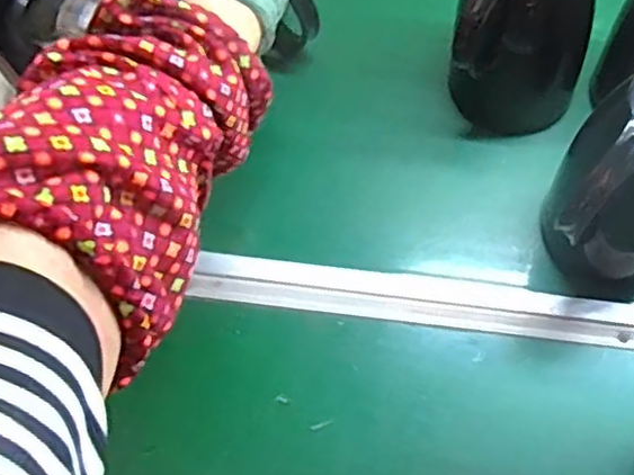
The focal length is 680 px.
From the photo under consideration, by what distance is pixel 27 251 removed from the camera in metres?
0.297

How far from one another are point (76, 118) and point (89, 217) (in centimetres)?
4.5

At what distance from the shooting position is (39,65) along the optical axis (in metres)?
0.390

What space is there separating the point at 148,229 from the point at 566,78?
0.431 meters

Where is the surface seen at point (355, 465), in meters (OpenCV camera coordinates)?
(0.033, 0.178, 0.535)

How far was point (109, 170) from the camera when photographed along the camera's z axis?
12.97 inches

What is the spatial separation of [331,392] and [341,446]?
0.044 m

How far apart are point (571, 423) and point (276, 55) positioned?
0.458 metres

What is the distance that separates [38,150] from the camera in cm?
31.1

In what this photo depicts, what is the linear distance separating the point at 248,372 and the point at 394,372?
0.387 feet

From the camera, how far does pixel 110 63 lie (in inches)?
15.04

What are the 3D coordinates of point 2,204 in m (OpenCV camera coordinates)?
(-0.114, -0.013, 0.296)

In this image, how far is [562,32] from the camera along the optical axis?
0.571 meters

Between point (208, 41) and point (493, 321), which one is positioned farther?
point (493, 321)

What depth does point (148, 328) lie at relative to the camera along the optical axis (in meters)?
0.347

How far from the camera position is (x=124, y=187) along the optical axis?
34.5 cm

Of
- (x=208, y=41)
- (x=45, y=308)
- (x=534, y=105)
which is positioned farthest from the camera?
(x=534, y=105)

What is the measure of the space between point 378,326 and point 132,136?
299 mm

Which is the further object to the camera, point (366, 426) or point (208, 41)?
point (366, 426)

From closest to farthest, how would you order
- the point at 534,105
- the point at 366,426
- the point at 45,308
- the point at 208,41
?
the point at 45,308 → the point at 208,41 → the point at 366,426 → the point at 534,105

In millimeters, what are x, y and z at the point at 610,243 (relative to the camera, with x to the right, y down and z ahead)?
(244, 5, 525)

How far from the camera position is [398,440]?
538mm
